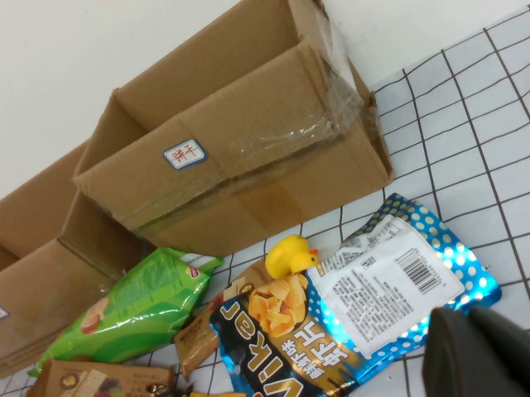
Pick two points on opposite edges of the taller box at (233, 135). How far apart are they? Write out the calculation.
Real span ≈ 29.1 cm
Endpoints: (102, 206), (353, 71)
Apparent span = √((353 - 102)² + (206 - 71)²) = 285 px
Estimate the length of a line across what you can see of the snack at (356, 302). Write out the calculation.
Real span ≈ 22.2 cm
Endpoints: (232, 380), (458, 239)
Apparent span = √((458 - 232)² + (380 - 239)²) = 266 px
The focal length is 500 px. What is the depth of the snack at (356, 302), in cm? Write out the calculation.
Depth = focal length × real span / apparent span = 500 × 22.2 / 266 = 41.7 cm
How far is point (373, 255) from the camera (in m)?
0.397
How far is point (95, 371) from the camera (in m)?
0.505
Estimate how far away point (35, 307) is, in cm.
61.6
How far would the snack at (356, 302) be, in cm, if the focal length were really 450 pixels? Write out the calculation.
Depth = focal length × real span / apparent span = 450 × 22.2 / 266 = 37.6 cm
